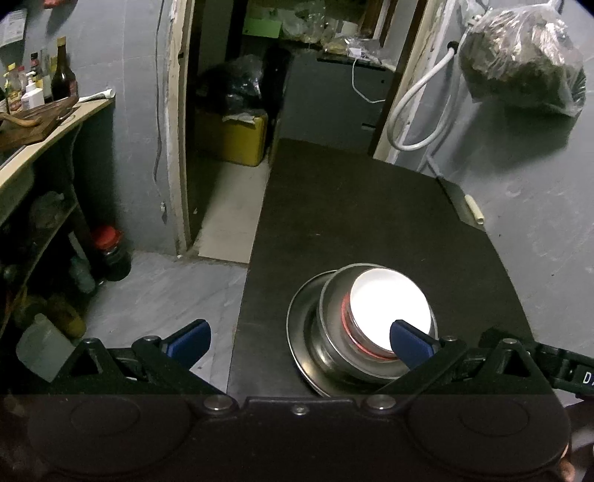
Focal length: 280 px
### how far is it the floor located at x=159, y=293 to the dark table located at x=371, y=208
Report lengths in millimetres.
974 millimetres

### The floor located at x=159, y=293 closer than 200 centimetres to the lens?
Yep

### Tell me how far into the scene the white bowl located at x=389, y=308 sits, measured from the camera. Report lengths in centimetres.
25.6 centimetres

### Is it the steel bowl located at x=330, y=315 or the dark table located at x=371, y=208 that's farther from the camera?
The dark table

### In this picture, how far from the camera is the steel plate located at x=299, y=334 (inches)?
10.8 inches

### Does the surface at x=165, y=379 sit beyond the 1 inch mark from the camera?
Yep

